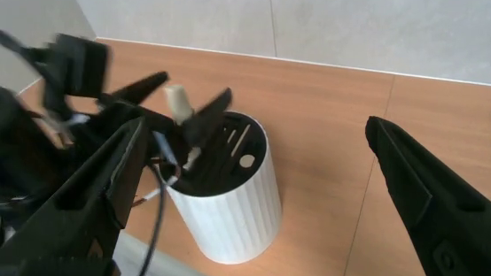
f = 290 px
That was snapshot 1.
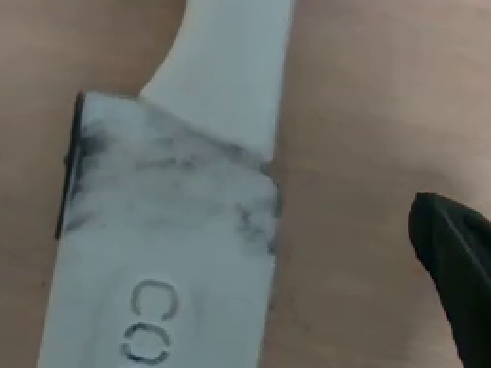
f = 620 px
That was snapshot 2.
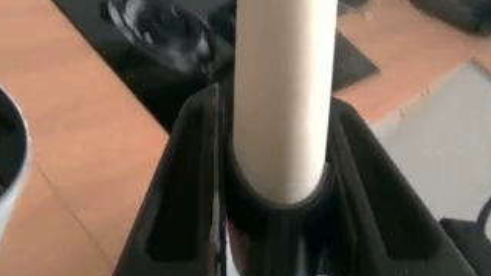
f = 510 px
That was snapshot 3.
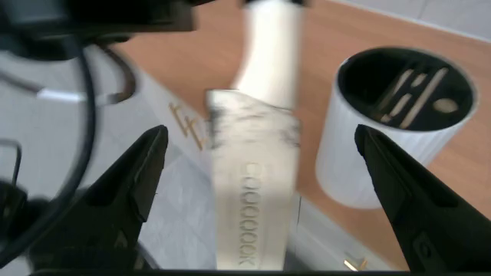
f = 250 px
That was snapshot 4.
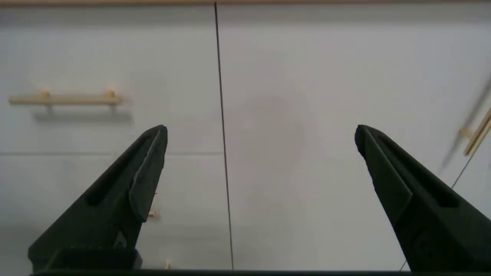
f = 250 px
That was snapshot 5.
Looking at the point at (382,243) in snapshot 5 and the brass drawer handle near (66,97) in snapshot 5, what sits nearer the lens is the brass drawer handle near (66,97) in snapshot 5.
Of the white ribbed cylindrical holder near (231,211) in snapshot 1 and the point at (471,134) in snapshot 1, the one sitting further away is the point at (471,134) in snapshot 1.
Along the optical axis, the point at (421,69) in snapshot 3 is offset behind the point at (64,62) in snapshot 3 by 0.758m.
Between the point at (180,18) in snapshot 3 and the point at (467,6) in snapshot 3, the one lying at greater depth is the point at (467,6) in snapshot 3.
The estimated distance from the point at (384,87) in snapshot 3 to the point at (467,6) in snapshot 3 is 0.910m.
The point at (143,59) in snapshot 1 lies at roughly 0.984m from the camera.
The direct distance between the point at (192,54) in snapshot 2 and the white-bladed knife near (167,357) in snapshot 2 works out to 0.059m.
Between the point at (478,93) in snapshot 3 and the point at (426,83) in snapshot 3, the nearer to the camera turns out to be the point at (426,83) in snapshot 3.
